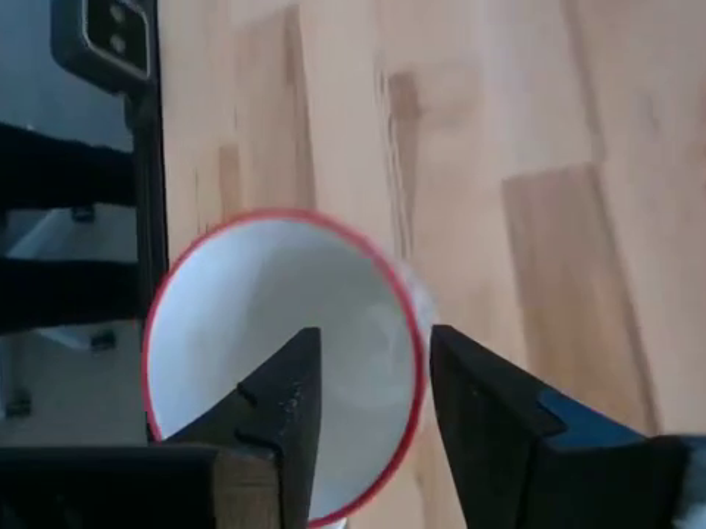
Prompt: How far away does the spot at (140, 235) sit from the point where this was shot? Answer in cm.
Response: Around 27.8 cm.

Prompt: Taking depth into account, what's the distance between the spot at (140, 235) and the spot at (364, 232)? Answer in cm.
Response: Around 13.9 cm.

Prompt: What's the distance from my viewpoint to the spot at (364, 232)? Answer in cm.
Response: Around 23.5 cm.

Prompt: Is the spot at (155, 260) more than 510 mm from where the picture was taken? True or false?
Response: False.

